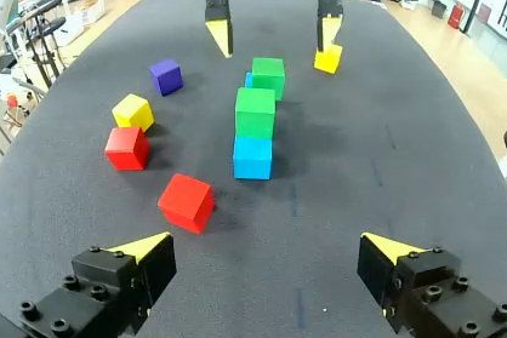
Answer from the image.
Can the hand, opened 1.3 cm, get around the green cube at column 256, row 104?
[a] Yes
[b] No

[b] No

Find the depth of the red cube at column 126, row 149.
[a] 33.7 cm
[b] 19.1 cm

[b] 19.1 cm

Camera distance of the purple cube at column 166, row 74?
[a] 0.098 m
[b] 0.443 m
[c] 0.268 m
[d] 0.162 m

[c] 0.268 m

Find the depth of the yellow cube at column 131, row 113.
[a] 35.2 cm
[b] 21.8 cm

[b] 21.8 cm

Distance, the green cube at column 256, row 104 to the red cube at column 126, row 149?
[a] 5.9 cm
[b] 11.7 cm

[b] 11.7 cm

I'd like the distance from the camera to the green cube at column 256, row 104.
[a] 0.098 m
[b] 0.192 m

[b] 0.192 m

